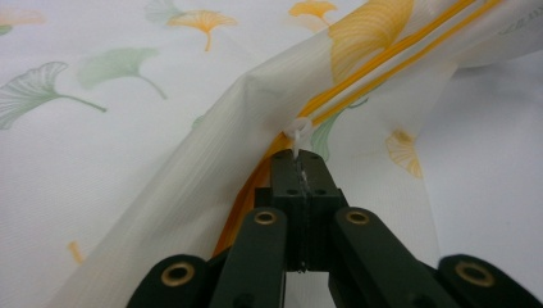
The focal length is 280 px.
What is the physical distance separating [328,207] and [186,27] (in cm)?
20.2

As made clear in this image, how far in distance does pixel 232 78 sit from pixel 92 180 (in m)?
0.103

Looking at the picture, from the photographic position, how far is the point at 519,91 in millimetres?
217

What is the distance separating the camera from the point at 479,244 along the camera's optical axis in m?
0.132

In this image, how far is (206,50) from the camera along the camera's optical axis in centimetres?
20.3

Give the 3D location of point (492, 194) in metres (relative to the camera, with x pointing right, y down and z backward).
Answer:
(0.123, 0.023, -0.152)

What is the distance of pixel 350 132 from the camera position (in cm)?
16.0

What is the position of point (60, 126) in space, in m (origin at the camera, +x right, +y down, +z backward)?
(-0.109, -0.014, -0.143)

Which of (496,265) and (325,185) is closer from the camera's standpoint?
(325,185)

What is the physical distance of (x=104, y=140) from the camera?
14.2cm

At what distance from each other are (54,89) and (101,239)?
10.2cm

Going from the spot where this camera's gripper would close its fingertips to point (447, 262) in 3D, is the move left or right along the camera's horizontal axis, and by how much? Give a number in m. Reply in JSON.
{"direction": "right", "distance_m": 0.026}

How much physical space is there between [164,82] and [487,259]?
0.199 m

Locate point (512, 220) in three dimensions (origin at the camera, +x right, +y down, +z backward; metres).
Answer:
(0.128, 0.035, -0.145)

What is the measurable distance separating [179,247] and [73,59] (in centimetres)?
15.7

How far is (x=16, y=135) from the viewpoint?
13.6 cm

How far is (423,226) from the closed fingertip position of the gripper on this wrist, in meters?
0.072

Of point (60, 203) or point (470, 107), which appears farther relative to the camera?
point (470, 107)

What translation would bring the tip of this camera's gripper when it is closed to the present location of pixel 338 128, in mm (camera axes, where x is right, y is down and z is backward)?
(29, -21, -48)

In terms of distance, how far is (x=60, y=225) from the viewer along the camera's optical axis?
0.114 meters

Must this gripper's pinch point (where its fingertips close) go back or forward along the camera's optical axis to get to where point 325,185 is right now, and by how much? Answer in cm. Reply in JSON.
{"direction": "back", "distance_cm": 3.2}

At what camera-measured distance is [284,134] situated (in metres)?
0.107

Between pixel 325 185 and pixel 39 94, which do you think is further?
pixel 39 94

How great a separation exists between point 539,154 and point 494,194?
58mm

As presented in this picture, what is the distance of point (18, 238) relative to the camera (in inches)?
4.31

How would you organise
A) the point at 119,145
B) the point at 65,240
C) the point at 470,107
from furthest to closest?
the point at 470,107
the point at 119,145
the point at 65,240

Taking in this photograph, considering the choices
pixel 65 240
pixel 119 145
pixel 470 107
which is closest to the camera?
pixel 65 240
